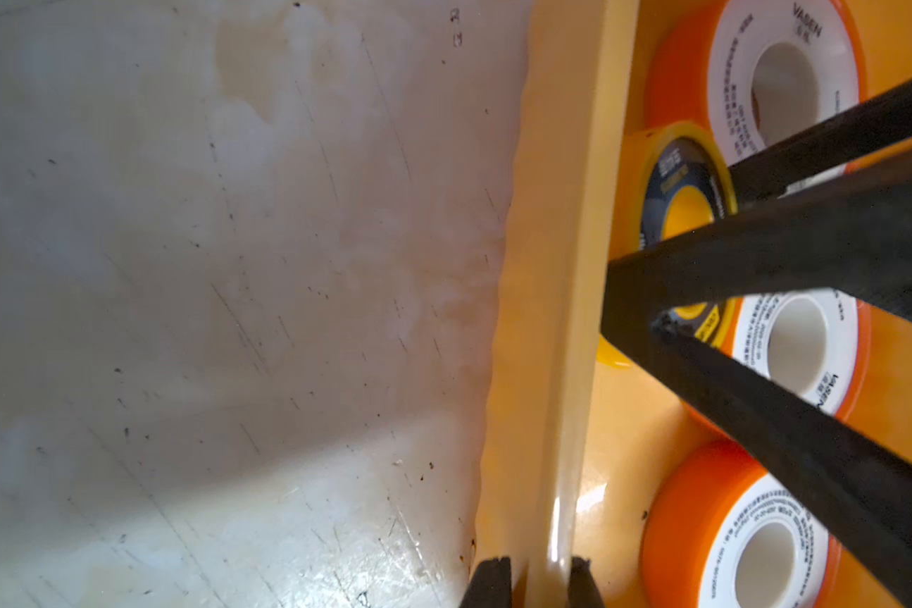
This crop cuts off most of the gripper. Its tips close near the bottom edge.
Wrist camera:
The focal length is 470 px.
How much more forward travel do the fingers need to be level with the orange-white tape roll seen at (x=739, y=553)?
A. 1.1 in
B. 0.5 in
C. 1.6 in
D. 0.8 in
C
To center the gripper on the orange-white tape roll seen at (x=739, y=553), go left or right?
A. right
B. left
A
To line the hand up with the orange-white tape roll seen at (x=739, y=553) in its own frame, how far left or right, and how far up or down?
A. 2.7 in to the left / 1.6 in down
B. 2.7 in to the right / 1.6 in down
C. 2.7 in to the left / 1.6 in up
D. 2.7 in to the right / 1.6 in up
B
